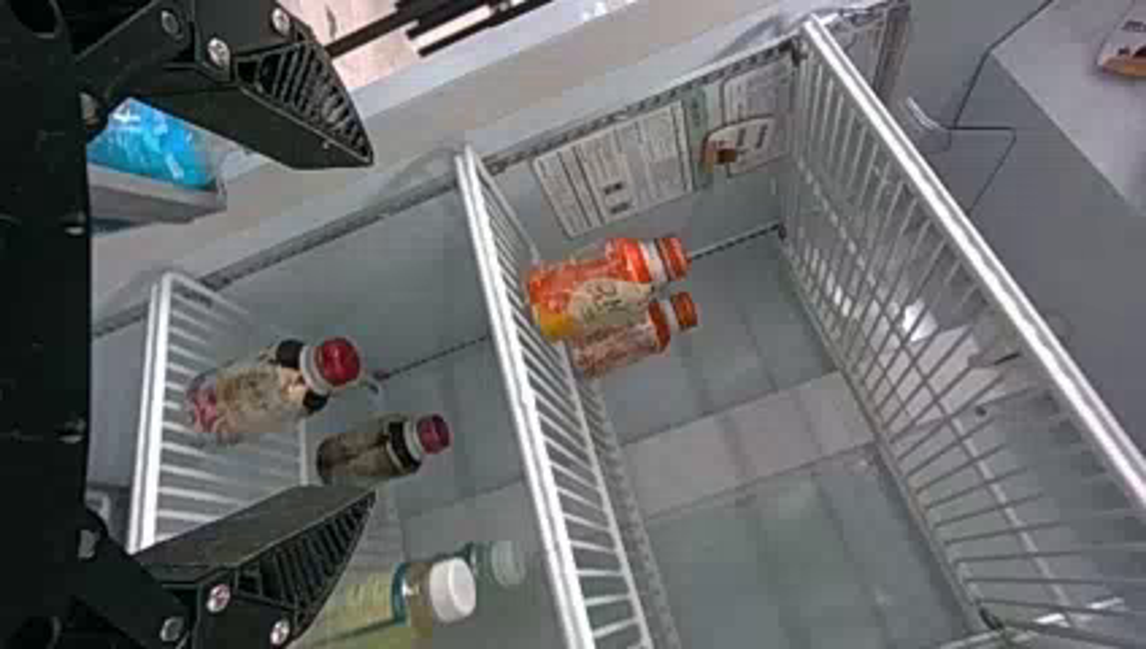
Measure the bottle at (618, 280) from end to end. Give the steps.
Real size: about 12.5 cm
Opposite edges: (534, 312), (684, 257)
Apparent size = sqrt((684 - 534)^2 + (312 - 257)^2) = 160 px
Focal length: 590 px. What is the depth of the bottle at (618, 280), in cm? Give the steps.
Distance = focal length * real size / apparent size = 590 * 12.5 / 160 = 46.1 cm
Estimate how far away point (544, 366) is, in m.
0.469
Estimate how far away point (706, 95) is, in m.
0.505
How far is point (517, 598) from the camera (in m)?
0.648
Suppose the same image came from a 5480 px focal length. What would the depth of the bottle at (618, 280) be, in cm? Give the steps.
Distance = focal length * real size / apparent size = 5480 * 12.5 / 160 = 428.1 cm
